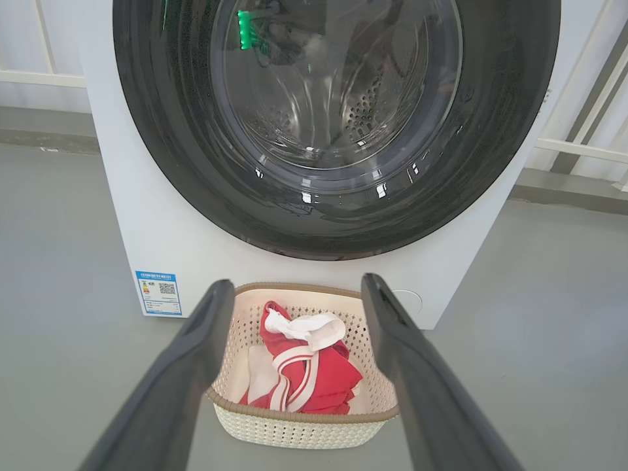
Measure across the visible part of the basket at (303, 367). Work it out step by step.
Real size: about 23.2 cm
Endpoints: (299, 448), (309, 285)
Apparent size = sqrt((309 - 299)^2 + (448 - 285)^2) = 163 px
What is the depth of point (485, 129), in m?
0.375
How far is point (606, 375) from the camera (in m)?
0.615
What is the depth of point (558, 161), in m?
1.398
